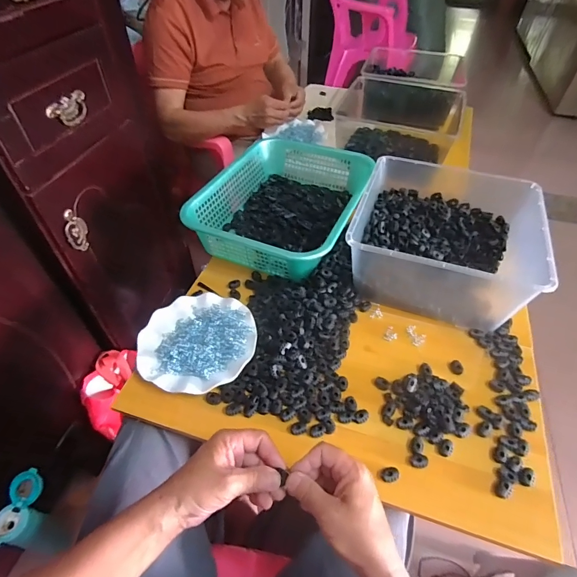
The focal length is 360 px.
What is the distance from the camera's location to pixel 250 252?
0.699 meters

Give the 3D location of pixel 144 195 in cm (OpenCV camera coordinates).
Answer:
(-35.4, -23.0, 90.0)

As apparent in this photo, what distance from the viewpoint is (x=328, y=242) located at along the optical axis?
0.623m

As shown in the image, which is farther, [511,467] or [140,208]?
[140,208]

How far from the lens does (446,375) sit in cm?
55.7

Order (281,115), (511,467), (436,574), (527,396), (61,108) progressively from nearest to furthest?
(511,467)
(527,396)
(61,108)
(436,574)
(281,115)

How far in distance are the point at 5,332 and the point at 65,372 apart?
18.5 cm

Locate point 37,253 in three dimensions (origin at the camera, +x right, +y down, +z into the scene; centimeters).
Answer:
(-47.3, -6.6, 68.7)

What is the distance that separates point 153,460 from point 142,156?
66.6cm

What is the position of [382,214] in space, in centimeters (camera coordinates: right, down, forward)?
(18.2, -14.2, 70.7)

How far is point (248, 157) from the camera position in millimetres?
841

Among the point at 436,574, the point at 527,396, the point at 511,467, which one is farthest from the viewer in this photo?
the point at 436,574

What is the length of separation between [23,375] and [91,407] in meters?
0.179

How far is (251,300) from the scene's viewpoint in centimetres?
65.4

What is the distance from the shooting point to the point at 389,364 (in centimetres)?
57.4

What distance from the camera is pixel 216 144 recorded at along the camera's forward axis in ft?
3.445

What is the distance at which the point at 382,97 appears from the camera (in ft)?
3.820

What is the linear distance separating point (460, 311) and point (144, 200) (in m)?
0.750

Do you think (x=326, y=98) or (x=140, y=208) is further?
(x=326, y=98)

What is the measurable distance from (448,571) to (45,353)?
0.937 m

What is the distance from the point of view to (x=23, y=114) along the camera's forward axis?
21.93 inches

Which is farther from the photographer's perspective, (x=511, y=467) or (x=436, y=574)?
(x=436, y=574)

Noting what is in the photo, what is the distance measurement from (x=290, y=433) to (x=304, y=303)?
0.693 feet
